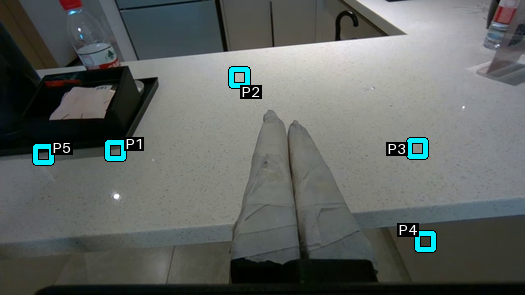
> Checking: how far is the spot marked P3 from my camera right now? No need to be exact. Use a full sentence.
The spot marked P3 appears at a camera distance of 0.41 meters.
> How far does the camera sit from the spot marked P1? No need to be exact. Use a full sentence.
Along the camera's viewing axis, the spot marked P1 is 0.47 meters out.
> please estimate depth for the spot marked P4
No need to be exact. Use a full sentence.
The range from the camera to the spot marked P4 is 0.89 meters.
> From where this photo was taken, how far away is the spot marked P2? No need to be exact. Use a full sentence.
From where the picture was taken, the spot marked P2 is about 0.64 meters away.
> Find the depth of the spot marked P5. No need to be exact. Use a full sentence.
The camera is separated from the spot marked P5 by 0.47 meters.
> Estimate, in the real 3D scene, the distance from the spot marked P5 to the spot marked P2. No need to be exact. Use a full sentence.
Measured in 3D, the distance from the spot marked P5 to the spot marked P2 is 0.42 meters.
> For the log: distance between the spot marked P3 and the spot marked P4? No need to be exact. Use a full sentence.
Measured in 3D, the distance from the spot marked P3 to the spot marked P4 is 0.65 meters.
